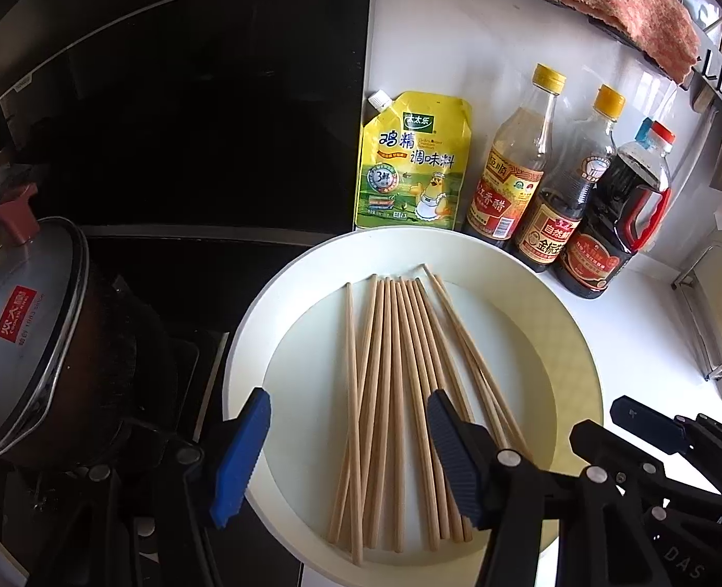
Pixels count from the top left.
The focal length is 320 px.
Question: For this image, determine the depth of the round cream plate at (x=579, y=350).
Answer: 0.231 metres

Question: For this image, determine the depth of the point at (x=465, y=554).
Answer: 0.169 metres

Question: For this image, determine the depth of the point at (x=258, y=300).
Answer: 0.222 metres

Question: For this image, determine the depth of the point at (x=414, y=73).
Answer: 0.285 metres

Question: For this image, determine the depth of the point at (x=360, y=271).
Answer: 0.304 metres

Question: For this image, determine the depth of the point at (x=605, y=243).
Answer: 0.301 metres

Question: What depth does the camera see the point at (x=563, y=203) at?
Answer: 0.302 metres

